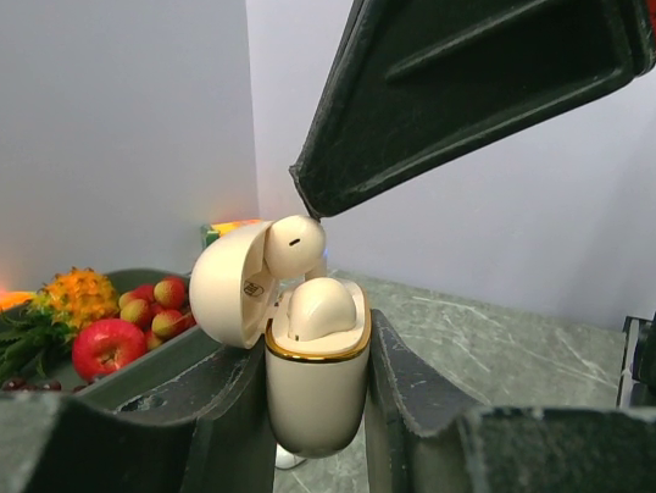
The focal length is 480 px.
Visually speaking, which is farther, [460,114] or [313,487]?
[313,487]

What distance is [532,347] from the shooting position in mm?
618

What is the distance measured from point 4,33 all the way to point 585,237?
2.720 ft

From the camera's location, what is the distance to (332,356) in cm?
9.2

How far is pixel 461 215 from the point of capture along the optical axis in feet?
2.55

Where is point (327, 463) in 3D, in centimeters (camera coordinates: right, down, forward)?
(-0.1, 20.2, 43.8)

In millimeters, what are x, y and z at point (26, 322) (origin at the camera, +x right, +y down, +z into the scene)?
(-359, 91, 574)

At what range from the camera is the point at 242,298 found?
93mm

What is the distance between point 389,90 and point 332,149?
0.060 ft

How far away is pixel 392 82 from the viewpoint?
107 mm

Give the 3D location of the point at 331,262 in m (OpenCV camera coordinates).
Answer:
(0.007, 0.033, 0.958)

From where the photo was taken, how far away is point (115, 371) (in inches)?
18.87

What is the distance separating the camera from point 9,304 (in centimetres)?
63.7

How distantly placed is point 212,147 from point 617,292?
72.9 cm

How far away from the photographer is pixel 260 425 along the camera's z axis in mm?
100

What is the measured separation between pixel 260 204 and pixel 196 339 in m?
0.50

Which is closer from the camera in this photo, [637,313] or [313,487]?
[313,487]

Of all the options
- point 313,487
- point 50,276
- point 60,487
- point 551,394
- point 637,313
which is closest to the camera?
point 60,487

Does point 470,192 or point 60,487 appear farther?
point 470,192

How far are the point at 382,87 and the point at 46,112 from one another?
2.361 feet

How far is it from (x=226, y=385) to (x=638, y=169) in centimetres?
70.1

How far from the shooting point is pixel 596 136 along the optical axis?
638 mm

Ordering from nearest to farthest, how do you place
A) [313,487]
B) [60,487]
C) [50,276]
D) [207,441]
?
1. [60,487]
2. [207,441]
3. [313,487]
4. [50,276]
